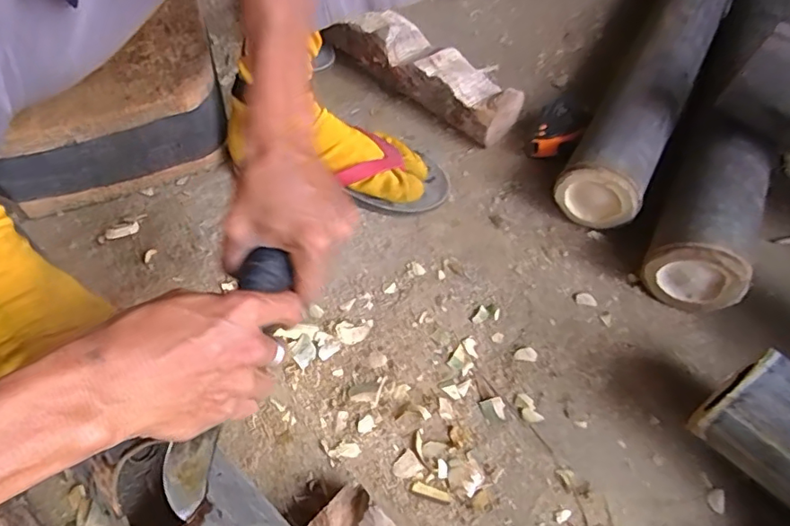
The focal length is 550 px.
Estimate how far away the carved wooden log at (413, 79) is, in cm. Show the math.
Endpoints: (338, 25), (509, 130)
Actual span: about 24.2 cm
Span in pixels = sqrt((509 - 338)^2 + (130 - 25)^2) = 201 px
Depth = focal length * actual span / span in pixels = 550 * 24.2 / 201 = 66.2 cm
